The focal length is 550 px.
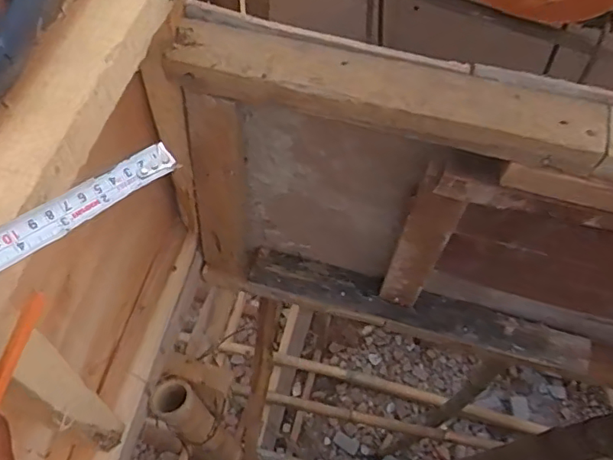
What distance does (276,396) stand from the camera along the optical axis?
8.290 feet

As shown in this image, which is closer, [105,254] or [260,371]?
[105,254]

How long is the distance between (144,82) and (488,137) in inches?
14.67

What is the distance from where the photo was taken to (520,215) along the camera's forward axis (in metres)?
0.64

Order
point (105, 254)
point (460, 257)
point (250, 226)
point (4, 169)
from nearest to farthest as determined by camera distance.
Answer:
point (4, 169), point (105, 254), point (460, 257), point (250, 226)

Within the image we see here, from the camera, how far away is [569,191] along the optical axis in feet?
1.62

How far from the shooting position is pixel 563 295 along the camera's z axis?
0.74m

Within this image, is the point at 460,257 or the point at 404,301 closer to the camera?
the point at 460,257

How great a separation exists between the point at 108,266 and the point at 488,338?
545mm

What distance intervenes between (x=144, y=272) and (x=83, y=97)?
1.451 feet

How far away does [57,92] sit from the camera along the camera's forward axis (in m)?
0.38

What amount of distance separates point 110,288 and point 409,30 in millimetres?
479

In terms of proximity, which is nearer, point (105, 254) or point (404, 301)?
point (105, 254)

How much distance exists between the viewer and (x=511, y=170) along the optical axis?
0.50 metres

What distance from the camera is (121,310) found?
0.74 meters

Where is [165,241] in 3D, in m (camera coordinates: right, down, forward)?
(-0.208, 0.017, 0.815)

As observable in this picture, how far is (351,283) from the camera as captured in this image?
85.3 centimetres

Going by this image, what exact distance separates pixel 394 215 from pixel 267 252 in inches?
9.51

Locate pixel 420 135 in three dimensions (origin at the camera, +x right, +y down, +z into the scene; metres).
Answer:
(0.101, -0.084, 0.494)

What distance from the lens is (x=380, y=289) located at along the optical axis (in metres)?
0.83

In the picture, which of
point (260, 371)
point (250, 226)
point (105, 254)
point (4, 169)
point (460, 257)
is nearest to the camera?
point (4, 169)

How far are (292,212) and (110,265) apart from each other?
0.25 meters

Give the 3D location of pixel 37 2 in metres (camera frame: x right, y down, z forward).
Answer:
(-0.168, -0.143, 0.347)
